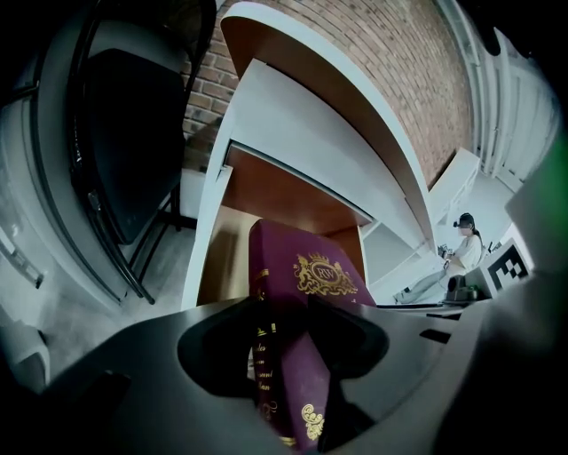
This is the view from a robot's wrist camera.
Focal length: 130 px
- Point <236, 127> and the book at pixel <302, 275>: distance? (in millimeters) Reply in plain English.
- roughly 149 mm
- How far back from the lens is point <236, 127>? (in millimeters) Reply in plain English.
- The depth is 101 mm.
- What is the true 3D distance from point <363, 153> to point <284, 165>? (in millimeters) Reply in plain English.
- About 93 mm, straight-line.
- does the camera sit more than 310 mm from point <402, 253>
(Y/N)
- Y
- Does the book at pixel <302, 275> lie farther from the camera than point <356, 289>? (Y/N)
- N
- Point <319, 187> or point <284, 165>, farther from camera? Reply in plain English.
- The farther one is point <319, 187>.
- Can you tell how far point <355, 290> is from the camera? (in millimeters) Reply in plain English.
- Point <355, 290> sits about 149 mm away.
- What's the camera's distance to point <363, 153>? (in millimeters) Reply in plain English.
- Looks like 130 mm.
